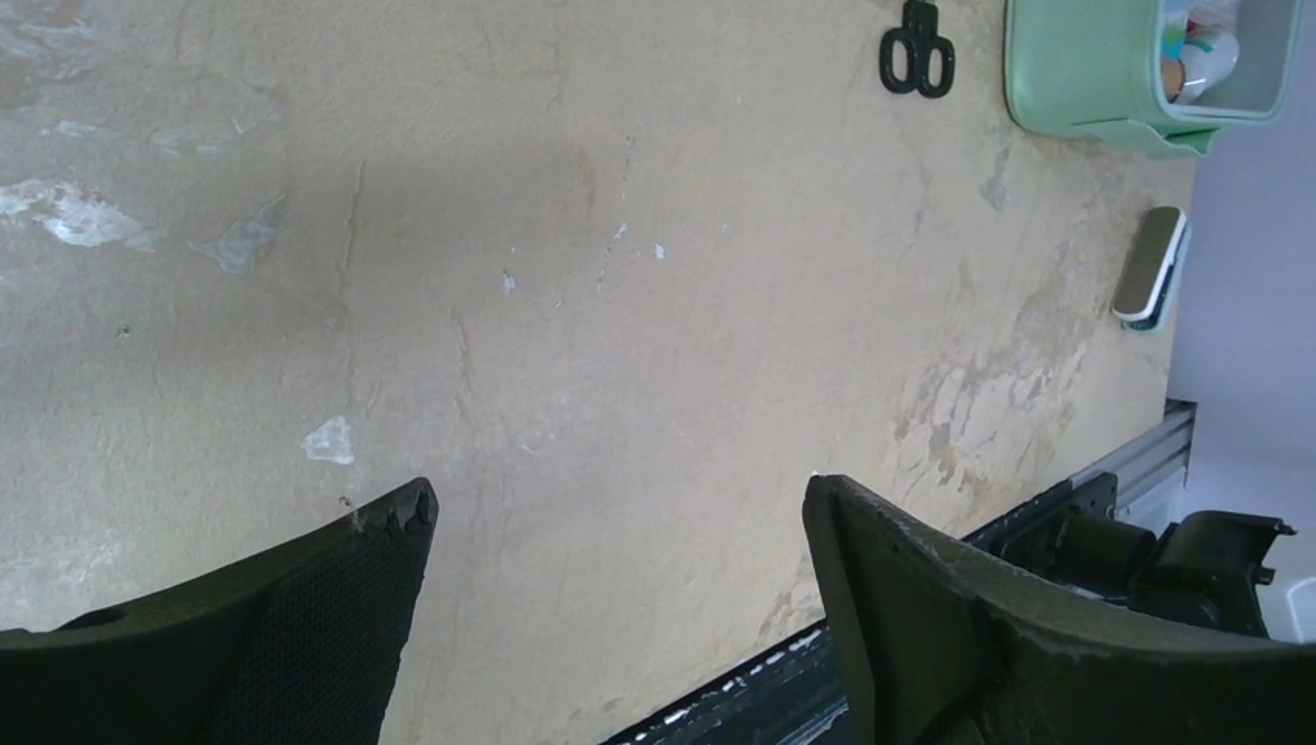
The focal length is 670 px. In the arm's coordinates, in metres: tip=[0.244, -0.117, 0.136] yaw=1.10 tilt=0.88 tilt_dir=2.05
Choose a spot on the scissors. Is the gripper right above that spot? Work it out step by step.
Scissors: at (919, 47)
Where the gripper would land: (453, 401)
Gap right in the picture ~ 0.262 m
Gap up in the picture ~ 0.174 m
Picture right, in the arm's axes = (cos(yaw), sin(yaw)) = (cos(1.10), sin(1.10)) = (0.454, 0.891)
Picture up, in the arm's axes = (-sin(yaw), cos(yaw)) = (-0.891, 0.454)
Move = gap right * picture right + gap up * picture up = 0.262 * (0.454, 0.891) + 0.174 * (-0.891, 0.454) = (-0.036, 0.312) m
Goal = tip + move = (0.244, -0.117) + (-0.036, 0.312) = (0.208, 0.195) m
Distance to move = sqrt((-0.036)**2 + 0.312**2) = 0.314 m
Lined up (within 0.02 m)? 0.314 >= 0.02, so no
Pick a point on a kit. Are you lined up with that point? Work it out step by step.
Kit: at (1087, 78)
Where the gripper would land: (453, 401)
Gap right in the picture ~ 0.357 m
Gap up in the picture ~ 0.163 m
Picture right, in the arm's axes = (cos(yaw), sin(yaw)) = (cos(1.10), sin(1.10)) = (0.454, 0.891)
Picture up, in the arm's axes = (-sin(yaw), cos(yaw)) = (-0.891, 0.454)
Move = gap right * picture right + gap up * picture up = 0.357 * (0.454, 0.891) + 0.163 * (-0.891, 0.454) = (0.017, 0.392) m
Goal = tip + move = (0.244, -0.117) + (0.017, 0.392) = (0.261, 0.275) m
Distance to move = sqrt(0.017**2 + 0.392**2) = 0.392 m
Lined up (within 0.02 m)? 0.392 >= 0.02, so no
